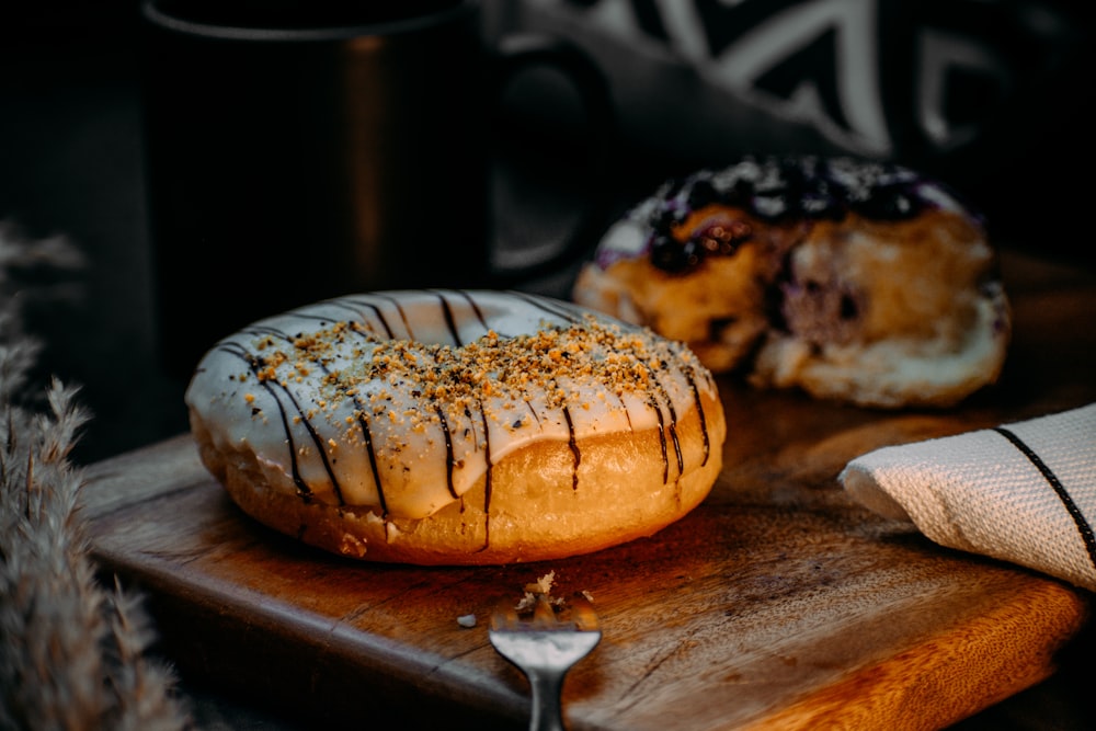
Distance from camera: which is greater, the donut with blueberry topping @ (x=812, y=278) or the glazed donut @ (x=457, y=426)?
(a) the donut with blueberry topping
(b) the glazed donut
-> (a) the donut with blueberry topping
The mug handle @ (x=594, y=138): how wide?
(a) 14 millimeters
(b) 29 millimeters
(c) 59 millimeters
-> (b) 29 millimeters
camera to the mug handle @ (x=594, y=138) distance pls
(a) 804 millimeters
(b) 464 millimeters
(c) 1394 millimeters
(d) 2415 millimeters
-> (b) 464 millimeters
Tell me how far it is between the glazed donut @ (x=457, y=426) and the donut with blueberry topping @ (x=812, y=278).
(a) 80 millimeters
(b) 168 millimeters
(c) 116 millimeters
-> (c) 116 millimeters
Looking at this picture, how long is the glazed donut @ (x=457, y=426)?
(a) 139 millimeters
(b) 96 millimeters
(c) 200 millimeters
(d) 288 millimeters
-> (b) 96 millimeters
